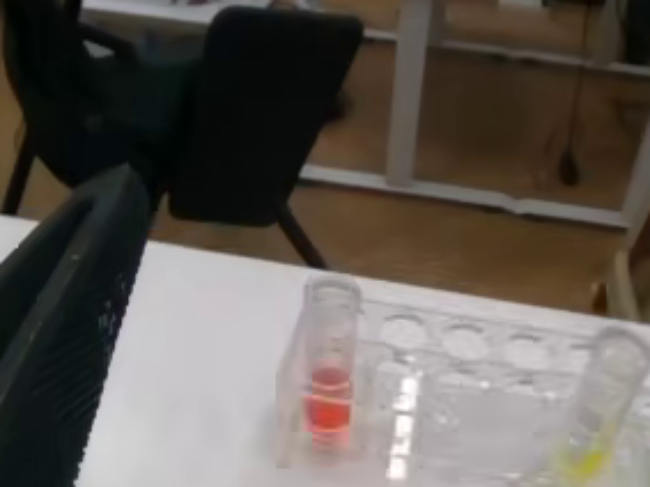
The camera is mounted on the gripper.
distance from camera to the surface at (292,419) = 0.464 metres
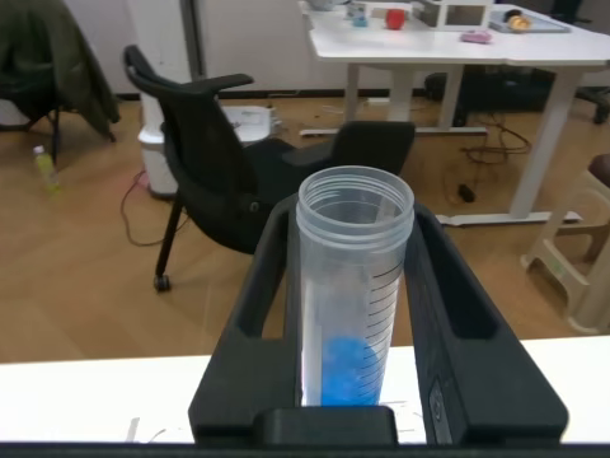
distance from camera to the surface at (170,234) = 1.356 metres
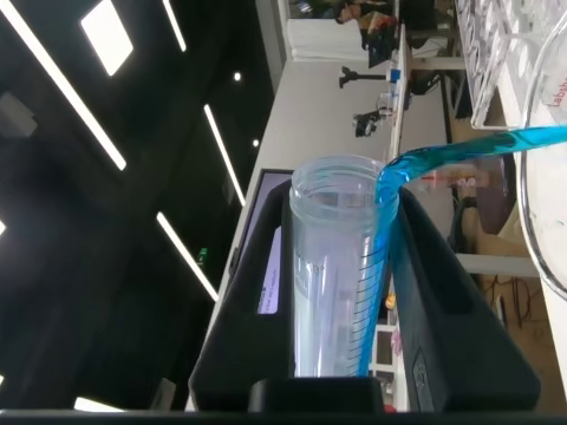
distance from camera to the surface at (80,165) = 4.008 metres
